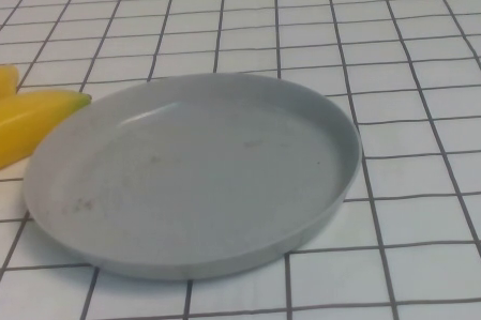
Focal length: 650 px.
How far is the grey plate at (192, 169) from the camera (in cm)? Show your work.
Real size ≈ 18.8 cm
Edge pixels: (22, 182), (358, 172)
Apparent size = √((358 - 22)² + (182 - 172)²) = 336 px
Depth = focal length · real size / apparent size = 650 · 18.8 / 336 = 36.4 cm
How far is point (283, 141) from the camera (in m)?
0.411
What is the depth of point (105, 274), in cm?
33.0
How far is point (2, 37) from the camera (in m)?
0.582
